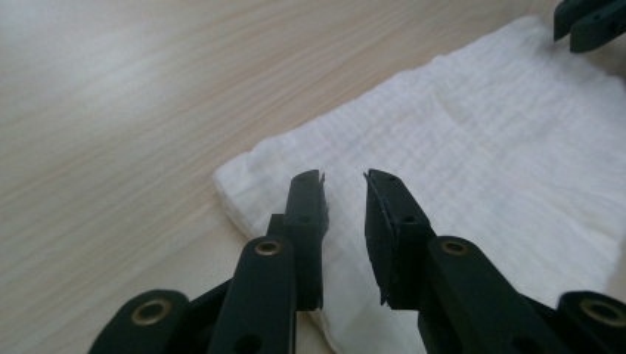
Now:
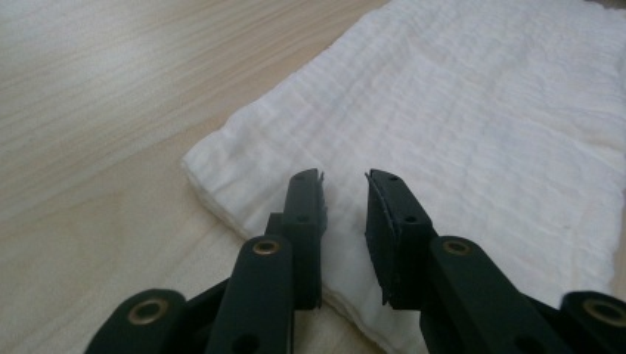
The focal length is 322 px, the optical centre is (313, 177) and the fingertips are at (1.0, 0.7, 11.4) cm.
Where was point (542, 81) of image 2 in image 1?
[555, 160]
